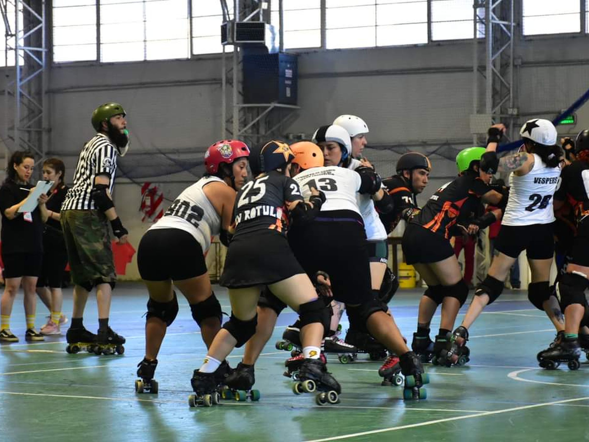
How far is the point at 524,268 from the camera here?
3417cm

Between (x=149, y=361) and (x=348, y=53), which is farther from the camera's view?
(x=348, y=53)

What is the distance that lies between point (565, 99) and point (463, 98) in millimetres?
2309

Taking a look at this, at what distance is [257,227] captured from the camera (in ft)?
31.7

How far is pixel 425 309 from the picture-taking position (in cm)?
1344

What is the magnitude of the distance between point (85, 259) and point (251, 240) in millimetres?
5528

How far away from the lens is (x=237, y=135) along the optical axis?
39.1 m

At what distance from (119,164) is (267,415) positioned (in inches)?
1354

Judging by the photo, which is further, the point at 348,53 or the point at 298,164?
the point at 348,53

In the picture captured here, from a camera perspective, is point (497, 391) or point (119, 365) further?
point (119, 365)

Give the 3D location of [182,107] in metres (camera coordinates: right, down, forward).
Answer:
(-2.56, -2.59, 42.41)

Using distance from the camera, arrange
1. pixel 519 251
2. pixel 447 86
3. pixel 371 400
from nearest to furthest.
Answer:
1. pixel 371 400
2. pixel 519 251
3. pixel 447 86

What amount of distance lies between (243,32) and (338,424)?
29401mm

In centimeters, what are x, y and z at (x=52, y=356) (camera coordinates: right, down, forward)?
(-187, 105, 1440)

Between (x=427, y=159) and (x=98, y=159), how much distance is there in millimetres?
2817

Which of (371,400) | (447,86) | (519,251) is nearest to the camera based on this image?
(371,400)

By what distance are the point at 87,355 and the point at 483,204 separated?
10.8 feet

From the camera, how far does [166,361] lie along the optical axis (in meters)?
13.6

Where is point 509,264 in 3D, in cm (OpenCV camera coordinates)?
(152, 31, 1313)

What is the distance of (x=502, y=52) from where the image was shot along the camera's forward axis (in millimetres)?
36783

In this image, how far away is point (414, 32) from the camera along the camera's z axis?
127ft

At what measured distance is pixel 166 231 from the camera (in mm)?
10484

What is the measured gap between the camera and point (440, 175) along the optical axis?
38.6 m
